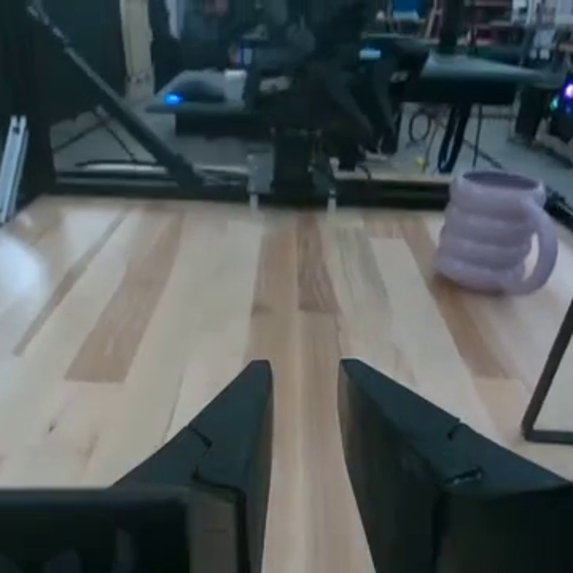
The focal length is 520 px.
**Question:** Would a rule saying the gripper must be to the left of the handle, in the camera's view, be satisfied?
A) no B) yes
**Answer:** B) yes

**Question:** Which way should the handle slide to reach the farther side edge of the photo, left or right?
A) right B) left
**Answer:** B) left

